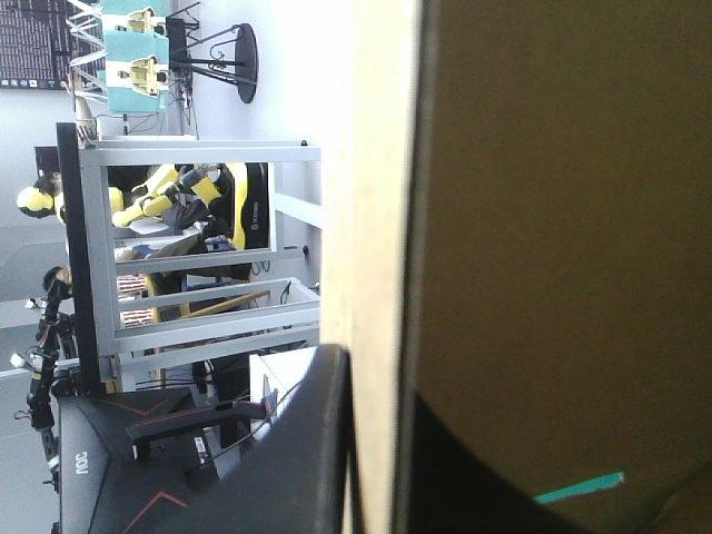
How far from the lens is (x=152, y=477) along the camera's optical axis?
4.946ft

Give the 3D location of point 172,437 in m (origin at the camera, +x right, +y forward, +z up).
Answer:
(-0.528, 1.643, -0.589)

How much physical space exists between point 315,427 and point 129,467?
1678 millimetres

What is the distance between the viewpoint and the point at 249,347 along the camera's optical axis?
2153 millimetres

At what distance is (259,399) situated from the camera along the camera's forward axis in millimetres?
1802

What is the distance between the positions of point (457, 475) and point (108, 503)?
1624 millimetres

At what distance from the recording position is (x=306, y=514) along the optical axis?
6.1 cm

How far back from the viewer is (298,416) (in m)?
0.086

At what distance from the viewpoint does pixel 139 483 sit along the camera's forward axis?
4.876ft

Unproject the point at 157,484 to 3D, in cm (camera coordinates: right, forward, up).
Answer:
(-52.0, 149.1, -65.9)

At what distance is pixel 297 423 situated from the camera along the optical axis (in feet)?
0.276

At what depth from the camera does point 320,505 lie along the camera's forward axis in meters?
0.063

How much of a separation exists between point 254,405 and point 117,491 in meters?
0.434

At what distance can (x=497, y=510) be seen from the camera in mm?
62

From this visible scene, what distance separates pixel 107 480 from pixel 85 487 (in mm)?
55

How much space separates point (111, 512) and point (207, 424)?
33.5cm

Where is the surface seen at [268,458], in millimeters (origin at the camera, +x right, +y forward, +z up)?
(-11, 75, -30)
